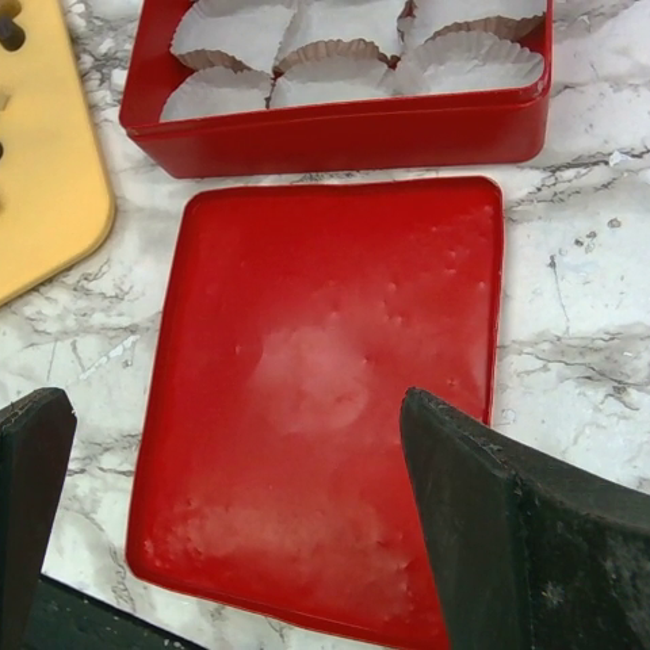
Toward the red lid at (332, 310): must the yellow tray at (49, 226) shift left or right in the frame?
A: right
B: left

A

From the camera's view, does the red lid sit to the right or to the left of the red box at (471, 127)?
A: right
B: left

B

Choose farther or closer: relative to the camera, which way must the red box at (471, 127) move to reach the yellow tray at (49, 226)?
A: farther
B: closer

A

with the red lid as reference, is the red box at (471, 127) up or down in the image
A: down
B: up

B

